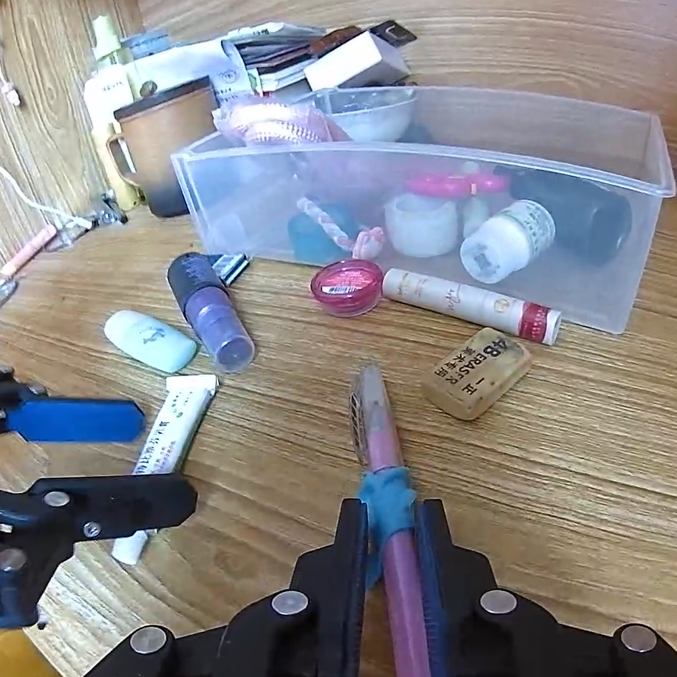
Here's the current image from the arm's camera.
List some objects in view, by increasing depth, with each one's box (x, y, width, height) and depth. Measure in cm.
clear plastic bin: [174, 86, 501, 247], 13.4 cm
beige eraser: [421, 328, 110, 93], 16.0 cm
white pill bottle: [460, 200, 96, 84], 17.8 cm
white lip balm tube: [383, 268, 179, 77], 18.0 cm
purple bottle: [167, 253, 89, 119], 20.2 cm
round pink container: [310, 259, 74, 59], 20.9 cm
brown mug: [108, 78, 109, 139], 28.1 cm

